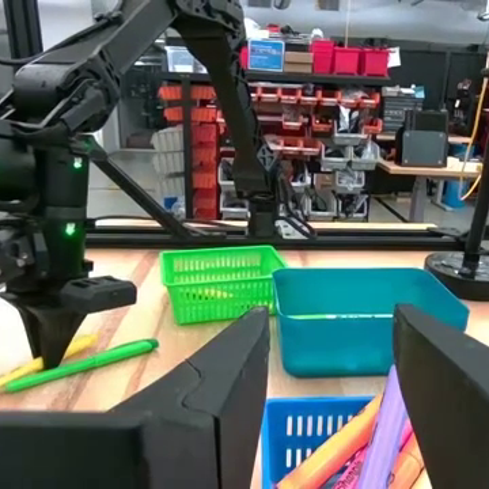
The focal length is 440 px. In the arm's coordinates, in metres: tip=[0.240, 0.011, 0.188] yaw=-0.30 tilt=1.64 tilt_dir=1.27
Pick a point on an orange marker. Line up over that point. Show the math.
Orange marker: pixel (351, 439)
Going straight down, the gripper lands: below the image
Gap right in the image ≈ 0.033 m
Gap up in the image ≈ 0.128 m
Image right, in the arm's axes = (cos(yaw), sin(yaw)) = (cos(-0.30), sin(-0.30)) = (0.955, -0.296)
Image up, in the arm's axes = (-sin(yaw), cos(yaw)) = (0.296, 0.955)
Move = gap right * image right + gap up * image up = 0.033 * (0.955, -0.296) + 0.128 * (0.296, 0.955) = (0.069, 0.112) m
New position = tip + move = (0.240, 0.011) + (0.069, 0.112) = (0.309, 0.123) m
Length of the move = sqrt(0.069^2 + 0.112^2) = 0.132 m
Lined up before moving (within 0.02 m)? 0.132 >= 0.02, so no
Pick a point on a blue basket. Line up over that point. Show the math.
Blue basket: pixel (334, 347)
Going straight down, the gripper lands: below the image
Gap right in the image ≈ 0.037 m
Gap up in the image ≈ 0.262 m
Image right, in the arm's axes = (cos(yaw), sin(yaw)) = (cos(-0.30), sin(-0.30)) = (0.955, -0.296)
Image up, in the arm's axes = (-sin(yaw), cos(yaw)) = (0.296, 0.955)
Move = gap right * image right + gap up * image up = 0.037 * (0.955, -0.296) + 0.262 * (0.296, 0.955) = (0.113, 0.239) m
New position = tip + move = (0.240, 0.011) + (0.113, 0.239) = (0.353, 0.250) m
Length of the move = sqrt(0.113^2 + 0.239^2) = 0.264 m
Lined up before moving (within 0.02 m)? 0.264 >= 0.02, so no
